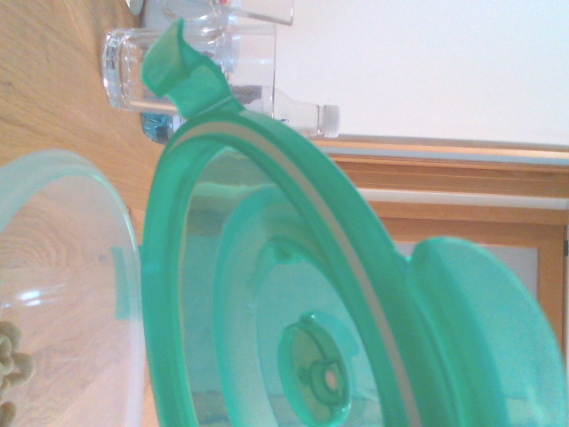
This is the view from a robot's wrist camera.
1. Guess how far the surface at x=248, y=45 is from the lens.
Roughly 47.1cm from the viewpoint.
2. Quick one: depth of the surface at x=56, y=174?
The surface at x=56, y=174 sits about 36.0cm away.
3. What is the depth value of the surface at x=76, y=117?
Its depth is about 39.7cm.
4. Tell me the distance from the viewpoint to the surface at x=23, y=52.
I'd say 31.4cm.
